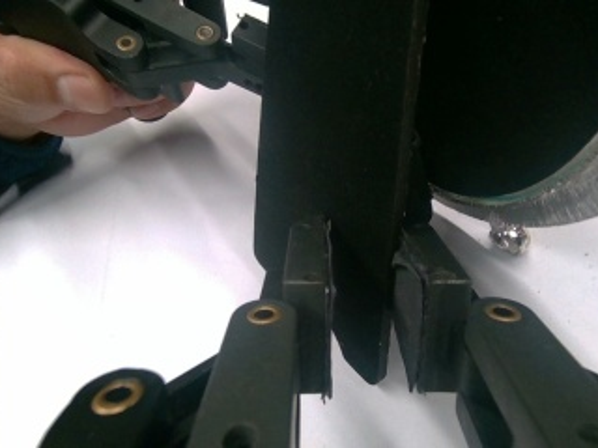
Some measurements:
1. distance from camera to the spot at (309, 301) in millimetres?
72
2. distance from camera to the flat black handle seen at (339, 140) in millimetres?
90
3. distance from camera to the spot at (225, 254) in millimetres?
181
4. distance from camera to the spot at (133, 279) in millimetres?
191
